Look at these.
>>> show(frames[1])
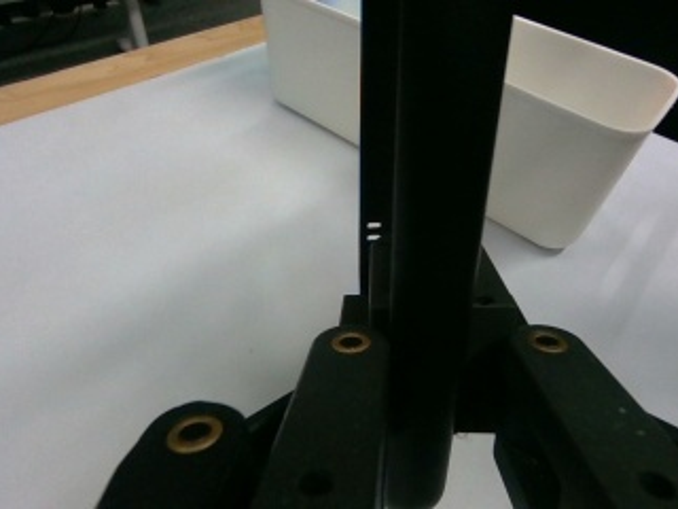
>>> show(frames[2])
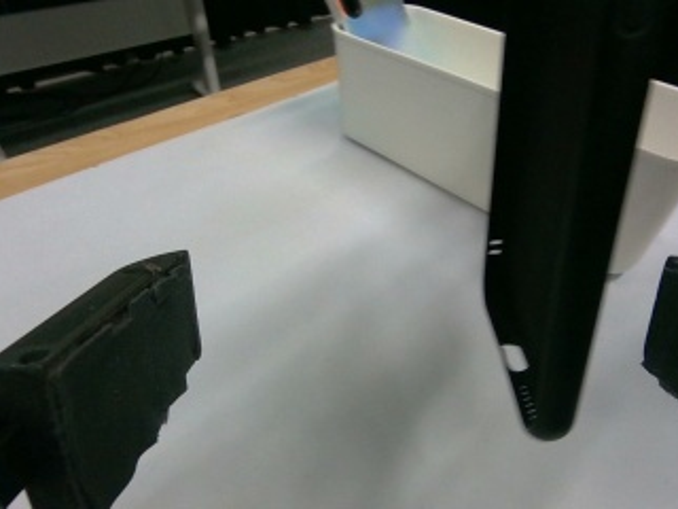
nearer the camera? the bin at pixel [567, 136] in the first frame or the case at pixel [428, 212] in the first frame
the case

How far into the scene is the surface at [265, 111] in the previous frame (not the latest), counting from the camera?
378 millimetres

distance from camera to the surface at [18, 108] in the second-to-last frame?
398 millimetres

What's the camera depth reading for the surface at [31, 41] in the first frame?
1779 millimetres

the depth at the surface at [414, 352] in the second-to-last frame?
73 millimetres

